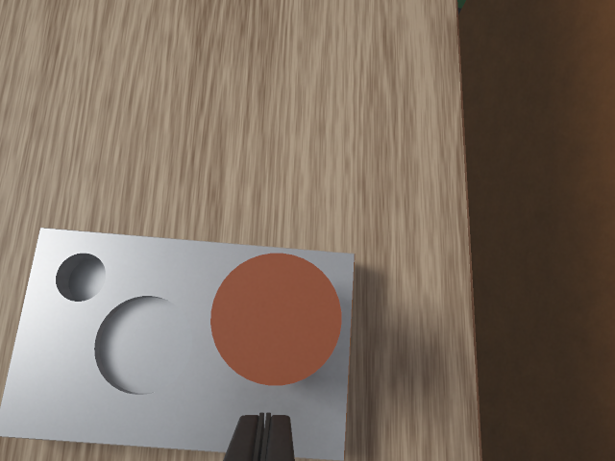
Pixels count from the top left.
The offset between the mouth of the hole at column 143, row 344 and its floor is 0.006 metres.
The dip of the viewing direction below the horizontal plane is 75 degrees.
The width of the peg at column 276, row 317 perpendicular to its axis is 0.048 metres.
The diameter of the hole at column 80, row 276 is 0.024 metres.
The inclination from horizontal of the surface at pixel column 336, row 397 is 0 degrees.
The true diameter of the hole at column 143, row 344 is 0.045 metres.
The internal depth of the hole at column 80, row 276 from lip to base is 0.014 metres.
